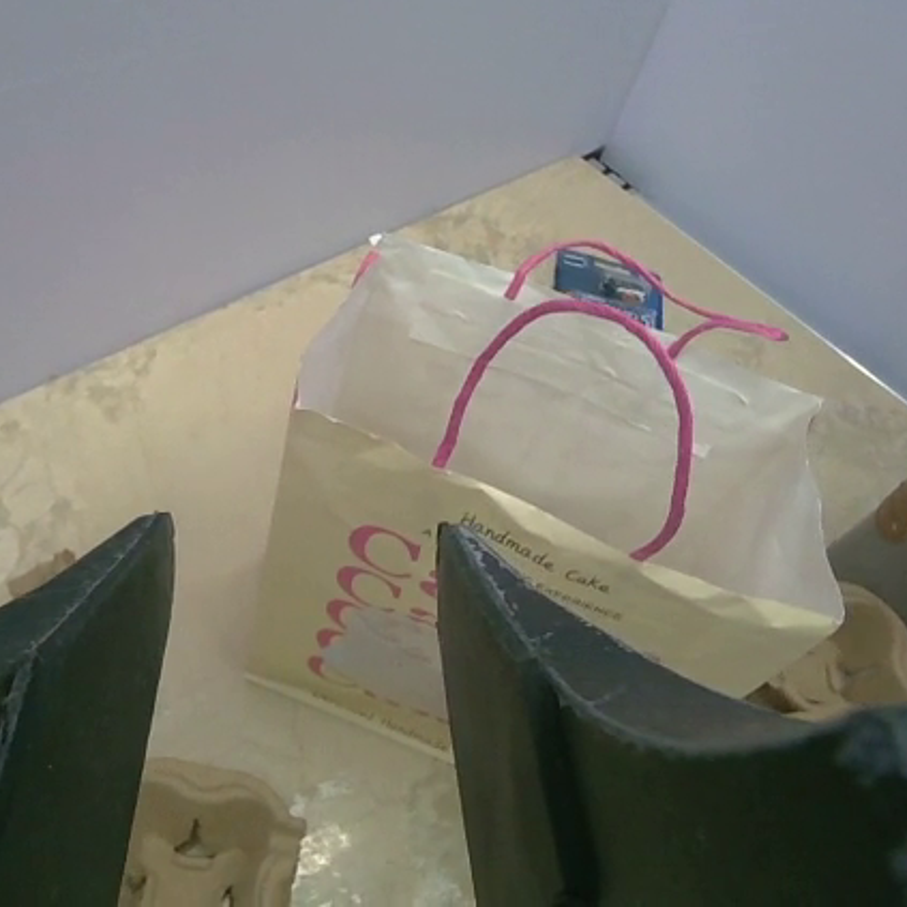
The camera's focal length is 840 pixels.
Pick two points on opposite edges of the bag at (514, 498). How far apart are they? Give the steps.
Actual size ≈ 21.1 cm
Edges: (280, 489), (817, 511)
Apparent size = √((817 − 280)² + (511 − 489)²) = 537 px
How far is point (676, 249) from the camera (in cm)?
84.4
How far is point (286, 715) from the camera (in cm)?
50.5
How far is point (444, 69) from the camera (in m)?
0.68
